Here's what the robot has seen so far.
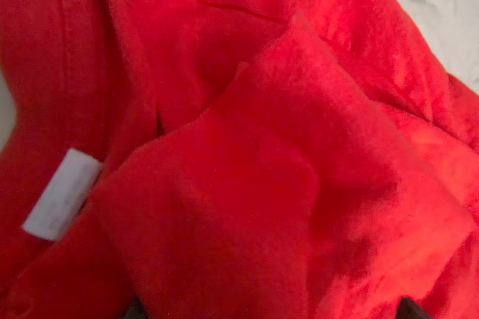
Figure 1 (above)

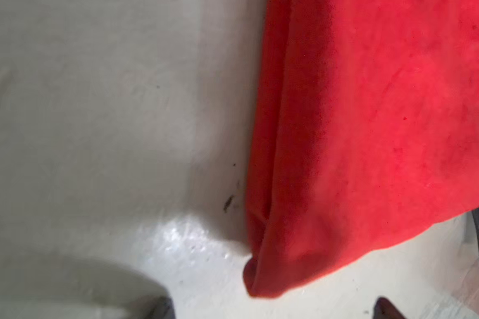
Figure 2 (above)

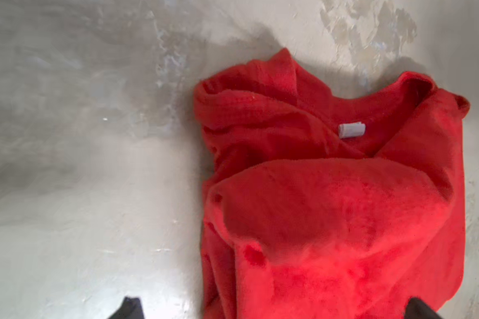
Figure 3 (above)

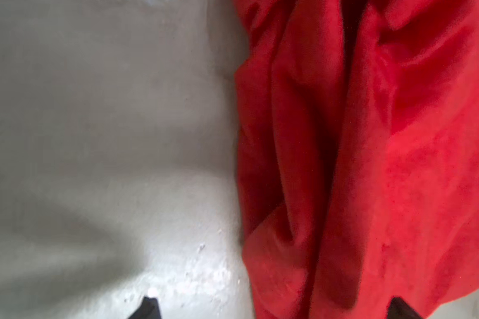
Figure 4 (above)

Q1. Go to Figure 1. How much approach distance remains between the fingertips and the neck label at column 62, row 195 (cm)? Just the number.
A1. 1.4

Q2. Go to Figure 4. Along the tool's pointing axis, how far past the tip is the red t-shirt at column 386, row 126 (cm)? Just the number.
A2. 2.0

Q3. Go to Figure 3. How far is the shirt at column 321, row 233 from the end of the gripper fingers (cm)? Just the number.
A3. 4.3

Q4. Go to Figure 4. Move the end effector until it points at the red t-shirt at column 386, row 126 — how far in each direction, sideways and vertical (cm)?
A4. right: 3.6 / up: 5.5

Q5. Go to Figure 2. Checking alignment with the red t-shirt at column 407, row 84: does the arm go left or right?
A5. right

